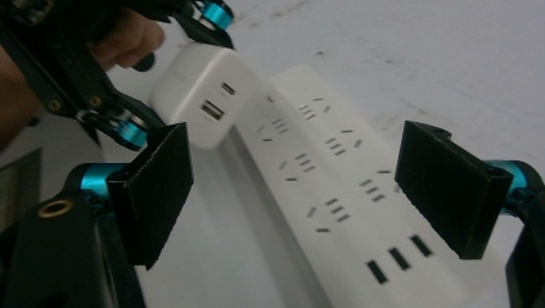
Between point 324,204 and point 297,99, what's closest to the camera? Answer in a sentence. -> Comparing how far point 324,204 and point 297,99 are from the camera, the nearer is point 324,204.
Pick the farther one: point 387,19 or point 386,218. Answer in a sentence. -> Between point 387,19 and point 386,218, the one lying at greater depth is point 387,19.
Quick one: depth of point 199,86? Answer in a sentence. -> The range from the camera to point 199,86 is 13.4 cm.
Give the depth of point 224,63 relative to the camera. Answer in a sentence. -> The z-distance from the camera to point 224,63 is 13.5 cm.
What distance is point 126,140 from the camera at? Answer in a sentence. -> Point 126,140 appears at a camera distance of 15.3 cm.
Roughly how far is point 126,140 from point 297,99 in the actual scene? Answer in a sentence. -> The 3D distance between point 126,140 and point 297,99 comes to 13.8 cm.
